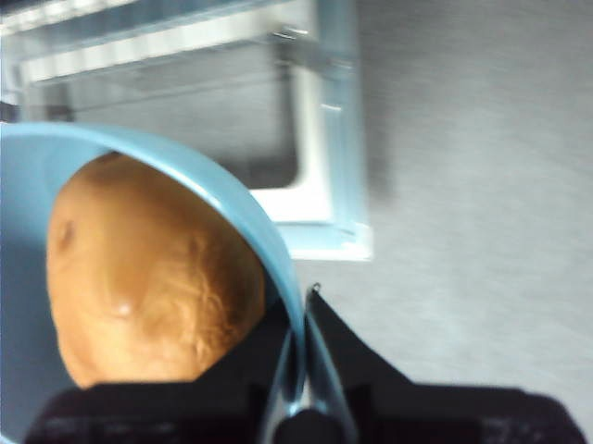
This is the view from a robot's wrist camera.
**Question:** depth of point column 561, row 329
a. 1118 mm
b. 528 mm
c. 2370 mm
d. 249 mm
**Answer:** d. 249 mm

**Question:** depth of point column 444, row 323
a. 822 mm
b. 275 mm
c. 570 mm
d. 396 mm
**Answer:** b. 275 mm

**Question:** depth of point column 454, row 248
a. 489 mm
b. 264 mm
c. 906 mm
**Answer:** b. 264 mm

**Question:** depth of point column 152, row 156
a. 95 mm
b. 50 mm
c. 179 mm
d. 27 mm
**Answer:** a. 95 mm

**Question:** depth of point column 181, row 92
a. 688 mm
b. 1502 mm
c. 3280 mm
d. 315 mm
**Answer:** d. 315 mm

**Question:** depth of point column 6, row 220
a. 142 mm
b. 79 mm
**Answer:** a. 142 mm

